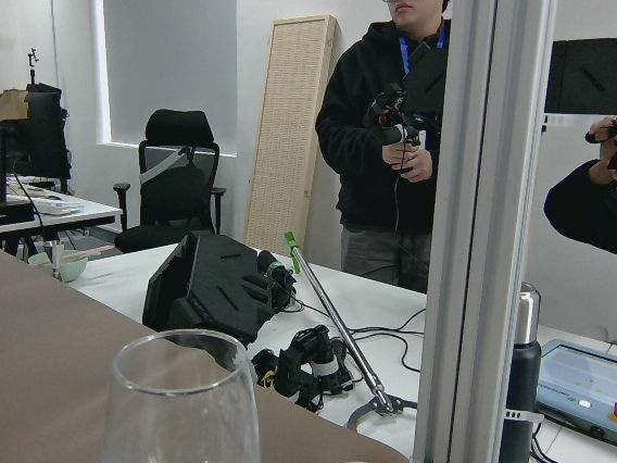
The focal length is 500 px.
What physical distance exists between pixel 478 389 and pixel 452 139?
0.19 metres

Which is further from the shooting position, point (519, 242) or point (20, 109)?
point (20, 109)

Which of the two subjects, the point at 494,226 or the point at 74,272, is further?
the point at 74,272

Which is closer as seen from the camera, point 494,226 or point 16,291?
point 494,226

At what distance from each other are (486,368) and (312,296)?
816mm

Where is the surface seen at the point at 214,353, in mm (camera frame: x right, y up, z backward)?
(-50, -65, -267)

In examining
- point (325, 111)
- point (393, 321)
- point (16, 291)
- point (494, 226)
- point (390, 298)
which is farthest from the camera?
point (325, 111)

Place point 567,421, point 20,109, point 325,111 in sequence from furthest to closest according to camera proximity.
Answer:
point 20,109, point 325,111, point 567,421

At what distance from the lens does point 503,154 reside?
350mm

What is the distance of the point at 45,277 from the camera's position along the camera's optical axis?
942 millimetres

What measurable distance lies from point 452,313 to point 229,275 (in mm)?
527

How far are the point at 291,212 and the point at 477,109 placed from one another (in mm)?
2416

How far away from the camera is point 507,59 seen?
33.5cm

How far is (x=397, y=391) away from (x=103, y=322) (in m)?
0.47

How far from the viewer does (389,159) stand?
1164 millimetres

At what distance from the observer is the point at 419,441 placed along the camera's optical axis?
0.43 m

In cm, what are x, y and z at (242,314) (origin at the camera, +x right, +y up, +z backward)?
(-10.4, -13.1, -79.1)

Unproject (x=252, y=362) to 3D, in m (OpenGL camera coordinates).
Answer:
(-0.089, -0.207, -0.794)

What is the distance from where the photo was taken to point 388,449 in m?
0.48

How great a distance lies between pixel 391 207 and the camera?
1.45 m

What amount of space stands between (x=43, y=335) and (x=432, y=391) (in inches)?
21.96

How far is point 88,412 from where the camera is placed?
53.3cm

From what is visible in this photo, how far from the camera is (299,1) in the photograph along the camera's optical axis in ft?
9.17
